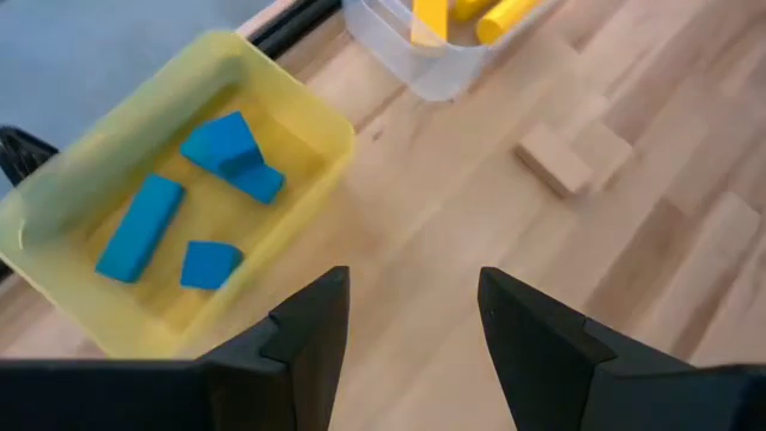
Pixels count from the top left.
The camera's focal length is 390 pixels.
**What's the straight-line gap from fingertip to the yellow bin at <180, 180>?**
24.7 centimetres.

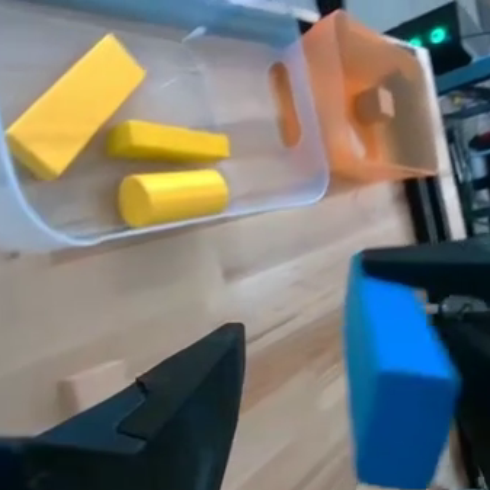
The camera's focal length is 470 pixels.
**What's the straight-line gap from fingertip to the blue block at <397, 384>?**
3.4 centimetres.

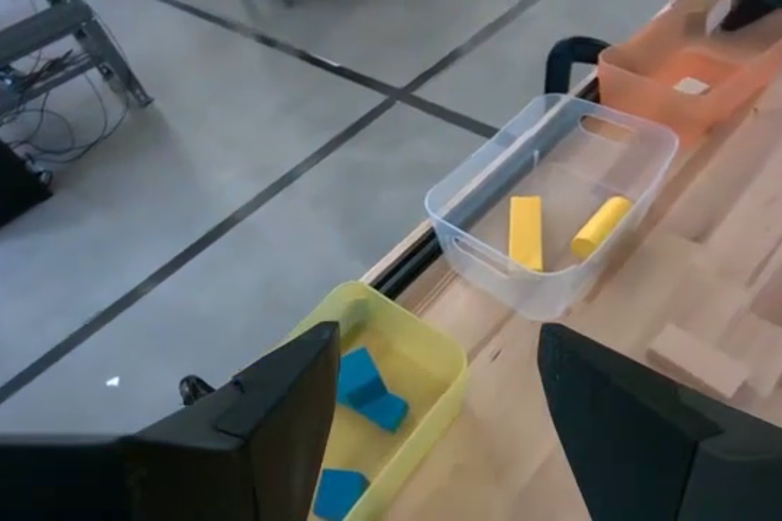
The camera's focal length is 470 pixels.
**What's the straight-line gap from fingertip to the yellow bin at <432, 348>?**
25.7 centimetres.

